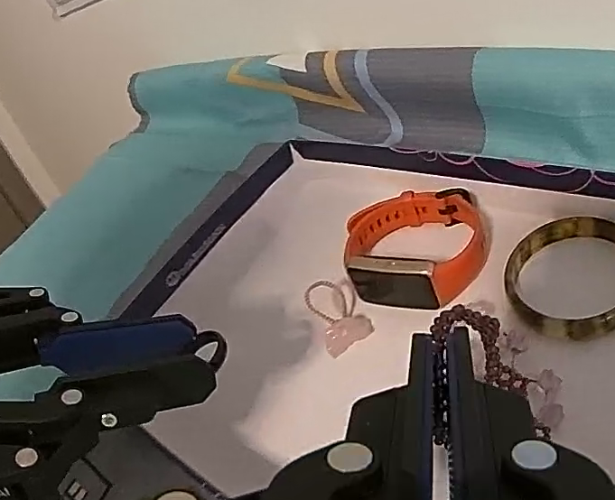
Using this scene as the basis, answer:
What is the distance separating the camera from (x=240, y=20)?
0.441m

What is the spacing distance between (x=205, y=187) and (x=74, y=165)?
84.8 cm

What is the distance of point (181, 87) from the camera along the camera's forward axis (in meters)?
0.528

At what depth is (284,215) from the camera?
33.2 centimetres

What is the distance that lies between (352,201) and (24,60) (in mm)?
898

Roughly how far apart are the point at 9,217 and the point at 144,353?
1.390 m

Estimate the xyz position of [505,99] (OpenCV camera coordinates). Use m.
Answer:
(0.112, -0.087, 0.297)

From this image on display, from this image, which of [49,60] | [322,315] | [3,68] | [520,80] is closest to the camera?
[322,315]

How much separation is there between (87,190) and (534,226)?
42.7 cm

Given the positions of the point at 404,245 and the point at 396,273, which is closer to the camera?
the point at 396,273

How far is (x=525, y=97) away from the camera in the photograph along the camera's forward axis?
0.939 ft

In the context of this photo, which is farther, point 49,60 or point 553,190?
point 49,60

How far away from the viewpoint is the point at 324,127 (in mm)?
424

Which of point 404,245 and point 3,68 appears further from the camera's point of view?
point 3,68

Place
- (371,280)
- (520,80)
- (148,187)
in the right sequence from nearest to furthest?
(371,280)
(520,80)
(148,187)

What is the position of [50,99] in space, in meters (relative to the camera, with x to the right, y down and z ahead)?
(-0.503, -0.268, 0.950)

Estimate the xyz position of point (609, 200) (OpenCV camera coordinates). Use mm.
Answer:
(129, -21, 213)

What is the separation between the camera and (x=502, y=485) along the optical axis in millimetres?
74

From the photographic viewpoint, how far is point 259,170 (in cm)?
33.2

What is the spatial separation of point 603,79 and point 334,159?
0.160 metres

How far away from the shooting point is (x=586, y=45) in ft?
0.852

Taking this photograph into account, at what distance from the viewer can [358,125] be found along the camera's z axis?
15.82 inches

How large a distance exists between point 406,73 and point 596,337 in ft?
0.706
